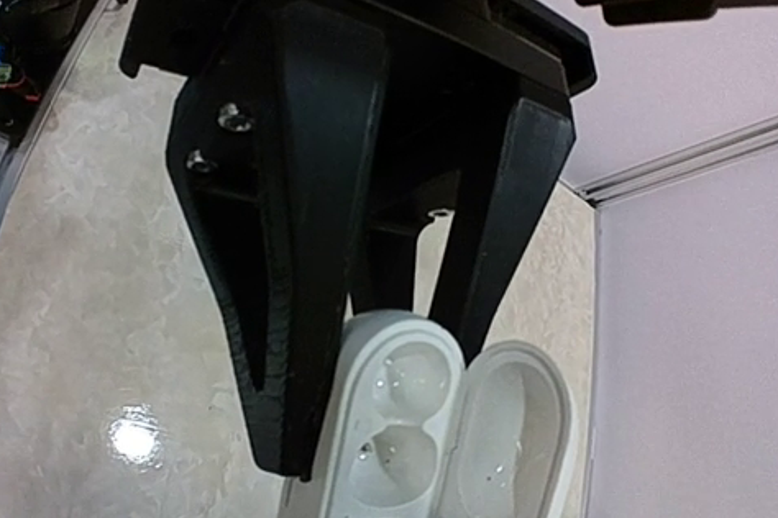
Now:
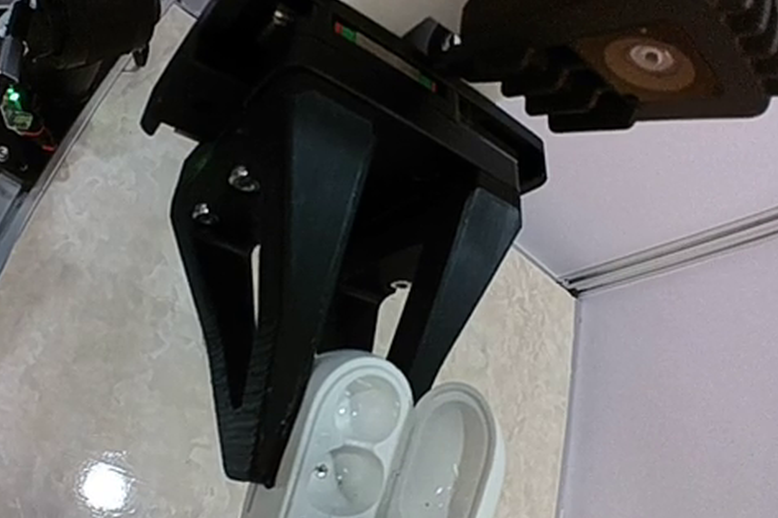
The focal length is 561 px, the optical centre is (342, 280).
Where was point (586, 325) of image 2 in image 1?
[607, 236]
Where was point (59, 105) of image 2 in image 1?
[41, 53]
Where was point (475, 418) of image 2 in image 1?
moved
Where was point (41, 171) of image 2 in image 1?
[29, 124]
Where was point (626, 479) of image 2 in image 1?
[658, 393]
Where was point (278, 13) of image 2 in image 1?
moved
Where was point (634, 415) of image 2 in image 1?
[663, 326]
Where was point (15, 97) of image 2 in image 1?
out of view
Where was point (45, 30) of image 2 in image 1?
out of view
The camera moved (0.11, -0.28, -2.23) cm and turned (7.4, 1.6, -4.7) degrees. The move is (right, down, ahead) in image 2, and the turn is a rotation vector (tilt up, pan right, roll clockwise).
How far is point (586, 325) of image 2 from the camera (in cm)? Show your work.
Same point in image 1: (607, 236)
Lens distortion: too large to triangulate
Depth by eye ≈ 82.9 cm
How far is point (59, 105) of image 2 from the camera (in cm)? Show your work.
Same point in image 1: (41, 53)
Lens distortion: too large to triangulate
Depth by eye ≈ 38.9 cm
